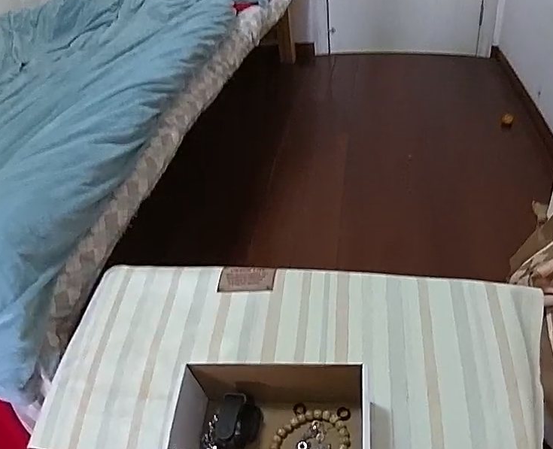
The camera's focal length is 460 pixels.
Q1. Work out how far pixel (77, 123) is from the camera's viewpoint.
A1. Pixel (77, 123) has a depth from the camera of 0.80 m.

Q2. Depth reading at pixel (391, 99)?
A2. In camera coordinates, pixel (391, 99) has a depth of 1.92 m.

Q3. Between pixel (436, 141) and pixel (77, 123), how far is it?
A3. The distance separating pixel (77, 123) and pixel (436, 141) is roughly 1.26 m.

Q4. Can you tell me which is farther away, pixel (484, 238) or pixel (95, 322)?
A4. Seen from the camera, of pixel (484, 238) and pixel (95, 322) the further one is pixel (484, 238).

